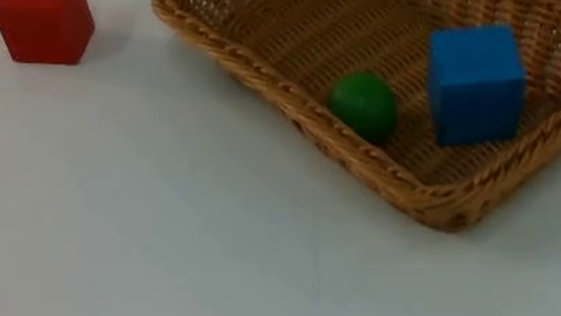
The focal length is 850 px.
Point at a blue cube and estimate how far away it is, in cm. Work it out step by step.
Location: (476, 75)
Edges: (470, 28), (481, 140)
Size in the image = √((481 - 470)² + (140 - 28)²) = 113 px
True size ≈ 6.8 cm
Distance from the camera = focal length × true size / size in the image = 850 × 6.8 / 113 = 51.2 cm
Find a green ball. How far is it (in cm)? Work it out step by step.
Location: (361, 100)
Edges: (338, 80), (394, 127)
Size in the image = √((394 - 338)² + (127 - 80)²) = 73 px
True size ≈ 4.5 cm
Distance from the camera = focal length × true size / size in the image = 850 × 4.5 / 73 = 52.4 cm
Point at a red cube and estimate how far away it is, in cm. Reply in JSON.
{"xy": [39, 9], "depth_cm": 59.4}
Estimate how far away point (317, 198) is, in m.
0.54
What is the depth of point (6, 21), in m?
0.60
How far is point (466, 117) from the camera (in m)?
0.52
